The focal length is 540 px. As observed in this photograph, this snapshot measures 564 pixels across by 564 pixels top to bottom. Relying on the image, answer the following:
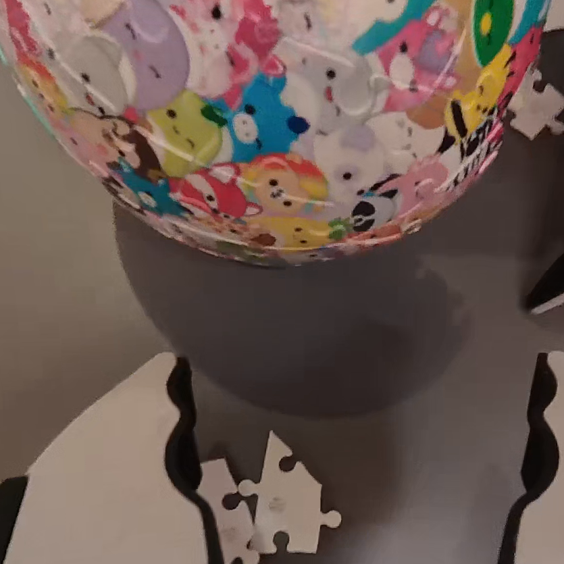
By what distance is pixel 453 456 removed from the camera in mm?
187

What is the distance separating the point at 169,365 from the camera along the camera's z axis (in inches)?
4.69

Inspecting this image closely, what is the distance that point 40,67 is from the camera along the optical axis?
0.116m

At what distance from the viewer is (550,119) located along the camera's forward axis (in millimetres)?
231

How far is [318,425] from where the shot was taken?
0.616 feet

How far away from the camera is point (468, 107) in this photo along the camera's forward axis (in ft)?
0.359

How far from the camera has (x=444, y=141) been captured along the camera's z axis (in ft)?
0.365

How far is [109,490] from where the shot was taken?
0.084 metres

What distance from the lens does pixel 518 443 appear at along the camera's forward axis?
190mm
